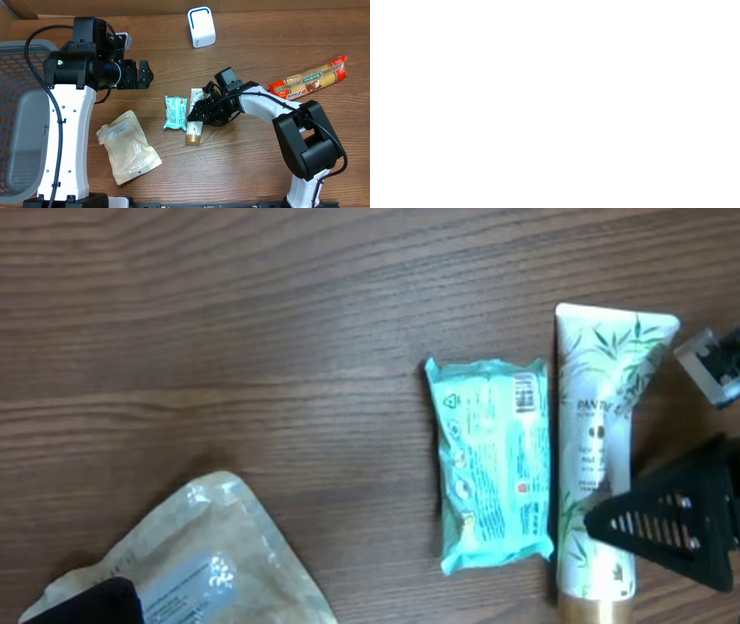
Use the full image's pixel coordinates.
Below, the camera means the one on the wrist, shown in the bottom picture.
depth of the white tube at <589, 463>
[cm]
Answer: around 33.4 cm
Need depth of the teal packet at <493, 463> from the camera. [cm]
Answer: around 34.4 cm
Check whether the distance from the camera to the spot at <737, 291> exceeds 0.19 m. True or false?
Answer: true
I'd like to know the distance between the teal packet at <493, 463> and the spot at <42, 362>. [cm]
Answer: around 26.6 cm
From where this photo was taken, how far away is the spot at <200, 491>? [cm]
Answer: around 33.9 cm
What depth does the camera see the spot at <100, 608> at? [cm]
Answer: around 8.9 cm
